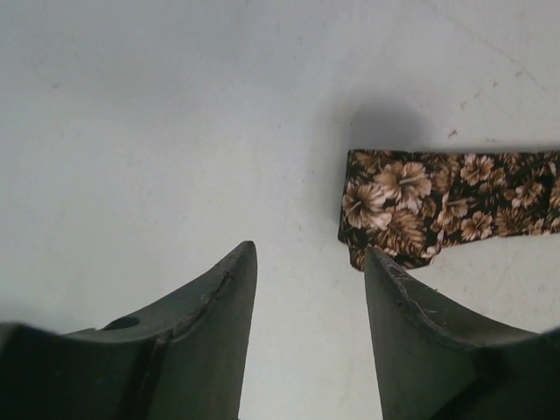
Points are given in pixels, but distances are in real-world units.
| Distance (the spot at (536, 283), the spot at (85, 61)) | 35 centimetres. |
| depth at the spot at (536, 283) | 29 centimetres. |
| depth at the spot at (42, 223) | 21 centimetres. |
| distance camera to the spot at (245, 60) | 21 centimetres. |
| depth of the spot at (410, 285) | 10 centimetres. |
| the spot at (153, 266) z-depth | 23 centimetres. |
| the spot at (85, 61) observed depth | 20 centimetres. |
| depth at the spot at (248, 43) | 21 centimetres. |
